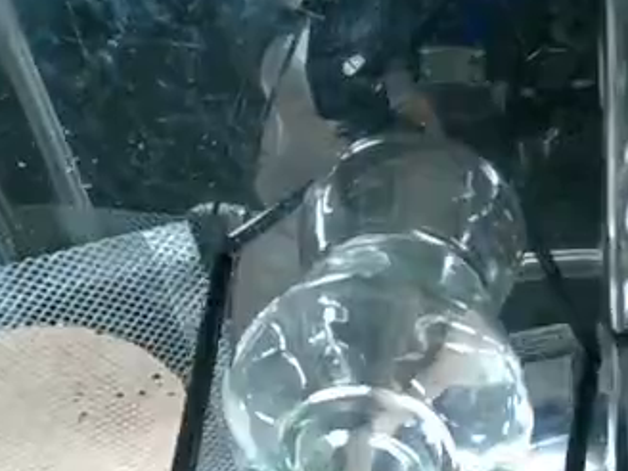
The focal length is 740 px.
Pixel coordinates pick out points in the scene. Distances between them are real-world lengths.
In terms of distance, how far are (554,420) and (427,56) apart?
12.2cm

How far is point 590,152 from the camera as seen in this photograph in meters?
0.180

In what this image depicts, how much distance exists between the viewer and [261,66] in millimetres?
190

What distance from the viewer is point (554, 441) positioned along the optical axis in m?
0.230

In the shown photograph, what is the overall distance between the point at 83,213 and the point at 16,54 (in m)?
0.046

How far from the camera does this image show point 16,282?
0.221 m

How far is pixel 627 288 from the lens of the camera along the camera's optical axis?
0.192m

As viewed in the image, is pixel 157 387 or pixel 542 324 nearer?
pixel 542 324

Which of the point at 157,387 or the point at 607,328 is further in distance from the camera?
the point at 157,387

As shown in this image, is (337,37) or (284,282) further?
(284,282)

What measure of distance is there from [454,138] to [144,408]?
0.131 metres

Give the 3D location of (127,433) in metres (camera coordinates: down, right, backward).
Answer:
(0.064, -0.060, -0.244)

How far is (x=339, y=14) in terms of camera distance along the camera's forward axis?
17.9 centimetres

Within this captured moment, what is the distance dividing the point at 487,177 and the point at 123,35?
0.320ft

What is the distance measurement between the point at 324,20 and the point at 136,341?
112mm

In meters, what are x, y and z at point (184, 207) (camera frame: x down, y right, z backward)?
(-0.007, -0.036, -0.216)

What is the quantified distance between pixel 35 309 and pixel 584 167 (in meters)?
0.159

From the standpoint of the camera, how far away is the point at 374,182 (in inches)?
7.54

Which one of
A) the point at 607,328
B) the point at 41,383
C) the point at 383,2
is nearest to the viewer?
the point at 383,2

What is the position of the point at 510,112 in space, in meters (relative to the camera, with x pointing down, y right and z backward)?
(-0.031, 0.049, -0.181)

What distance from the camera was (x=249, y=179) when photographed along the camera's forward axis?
0.679ft

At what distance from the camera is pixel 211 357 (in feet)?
0.758

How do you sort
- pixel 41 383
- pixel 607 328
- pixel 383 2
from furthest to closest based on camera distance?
1. pixel 41 383
2. pixel 607 328
3. pixel 383 2
